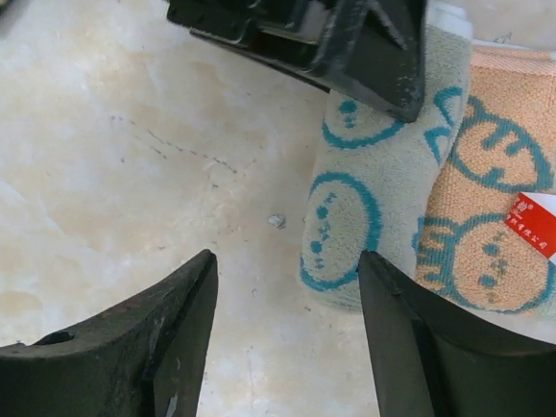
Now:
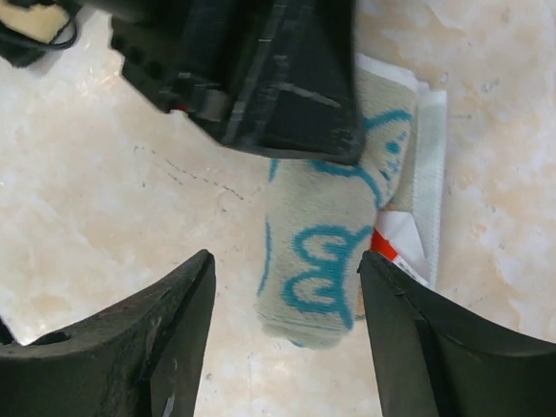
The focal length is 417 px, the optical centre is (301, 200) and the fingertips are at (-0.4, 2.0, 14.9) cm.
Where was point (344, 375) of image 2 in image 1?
[356, 366]
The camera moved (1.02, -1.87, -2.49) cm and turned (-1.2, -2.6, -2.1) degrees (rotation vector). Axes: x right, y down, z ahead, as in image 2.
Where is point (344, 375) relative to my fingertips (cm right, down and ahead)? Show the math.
Match in image 1: (356, 366)
Lens distortion: small
With the camera's turn undone = (356, 366) rotated by (1.2, 2.6, 2.1) degrees = (369, 359)
Shift in x = 369 - 344 = 25 px
Pixels from centre = 369 - 301 = 68 px
Depth = (focal length * move right - pixels from centre * move ahead) / shift = (417 * 1.02 - 68 * (-2.49)) / 25 = (425.34 - (-169.32)) / 25 = 594.66 / 25 = 23.8 cm
Right of the camera = (x - centre x) * depth / focal length = (344 - 301) * 23.8 / 417 = 2.5 cm
Down from the camera = (y - centre y) * depth / focal length = (375 - 200) * 23.8 / 417 = 10.0 cm
Offset = (right, down, depth) - fingertips = (2.5, 10.0, 23.8) - (-0.4, 2.0, 14.9) = (2.9, 8.0, 8.9) cm
Would the fingertips close on that exact spot? no
